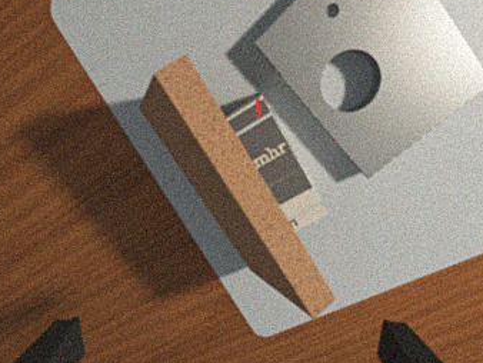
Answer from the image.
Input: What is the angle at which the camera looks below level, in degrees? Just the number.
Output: 73
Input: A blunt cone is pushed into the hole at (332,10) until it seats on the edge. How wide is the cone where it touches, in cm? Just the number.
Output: 0.8
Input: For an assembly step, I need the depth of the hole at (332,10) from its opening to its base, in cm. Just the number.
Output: 0.5
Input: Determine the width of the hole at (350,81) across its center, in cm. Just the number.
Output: 3.7
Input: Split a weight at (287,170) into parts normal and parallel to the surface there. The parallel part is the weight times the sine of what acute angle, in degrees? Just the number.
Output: 0
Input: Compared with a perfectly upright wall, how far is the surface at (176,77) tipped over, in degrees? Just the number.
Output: 63
